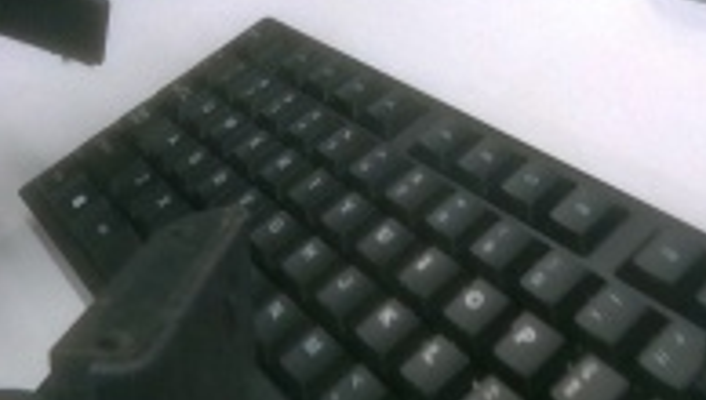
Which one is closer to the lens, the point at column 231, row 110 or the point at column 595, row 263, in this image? The point at column 595, row 263
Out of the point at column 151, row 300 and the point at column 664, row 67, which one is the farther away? The point at column 664, row 67
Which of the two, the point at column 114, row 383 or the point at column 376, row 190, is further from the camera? The point at column 376, row 190
